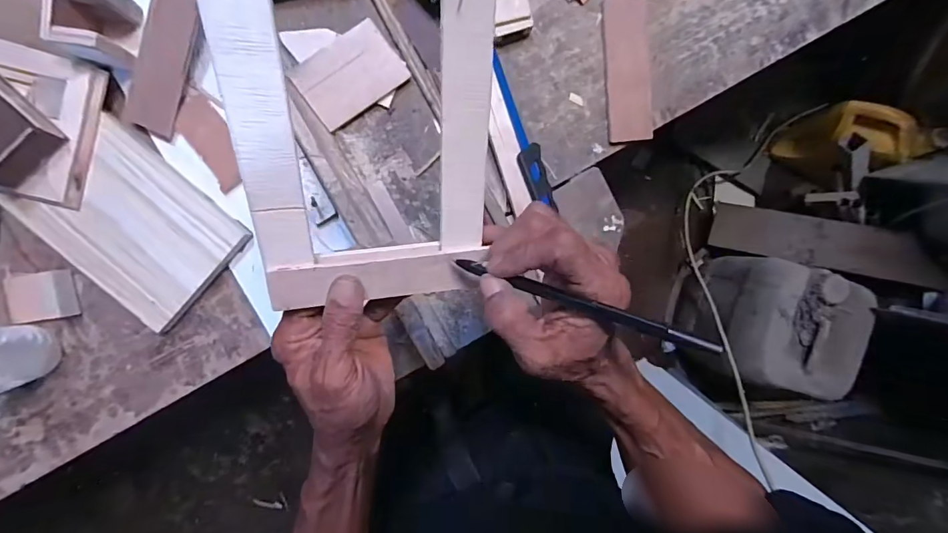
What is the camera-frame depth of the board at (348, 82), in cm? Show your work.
Opposite edges: (307, 103), (388, 44)
Physical span across the view: about 10.9 cm
Span in the image = sqrt((388 - 307)^2 + (103 - 44)^2) = 100 px
Focal length: about 440 px
Distance = focal length * physical span / span in the image = 440 * 10.9 / 100 = 48.0 cm
